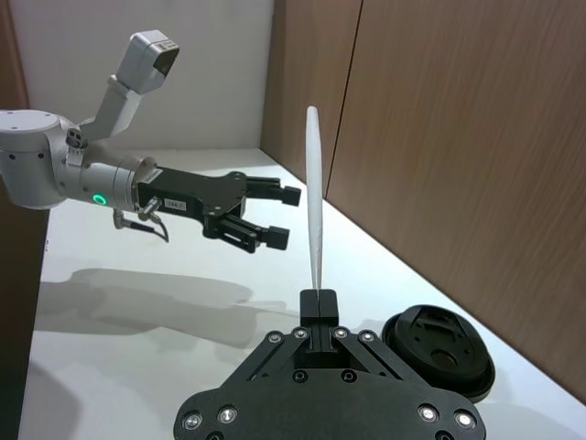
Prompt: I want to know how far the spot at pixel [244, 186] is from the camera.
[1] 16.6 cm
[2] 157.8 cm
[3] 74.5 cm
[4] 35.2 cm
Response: 4

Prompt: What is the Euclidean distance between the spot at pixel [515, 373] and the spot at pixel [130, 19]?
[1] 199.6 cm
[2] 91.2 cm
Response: 2

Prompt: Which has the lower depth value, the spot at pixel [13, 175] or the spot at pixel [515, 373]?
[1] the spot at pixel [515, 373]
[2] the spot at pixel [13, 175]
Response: 2

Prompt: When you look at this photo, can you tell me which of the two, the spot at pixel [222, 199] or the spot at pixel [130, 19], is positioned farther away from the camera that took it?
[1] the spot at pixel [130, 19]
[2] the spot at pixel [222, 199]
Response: 1

